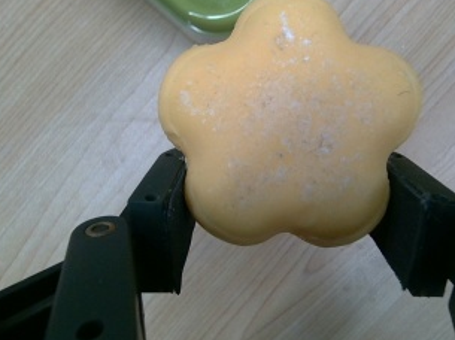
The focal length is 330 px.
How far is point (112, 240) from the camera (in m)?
0.065
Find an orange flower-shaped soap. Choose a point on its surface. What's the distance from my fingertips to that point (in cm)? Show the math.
Where the fingertips would meet: at (275, 171), depth ≈ 11.2 cm
Orange flower-shaped soap: at (288, 102), depth ≈ 6.9 cm
Forward = object depth − fingertip depth = 6.9 − 11.2 = -4.3 cm
Right of the fingertips ≈ -0.1 cm
Down from the fingertips ≈ -1.5 cm
Total distance = √(forward² + right² + down²) = √((-4.3)² + (-0.1)² + (-1.5)²) = 4.6 cm
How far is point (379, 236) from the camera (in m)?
0.088
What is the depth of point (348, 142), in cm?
7.0
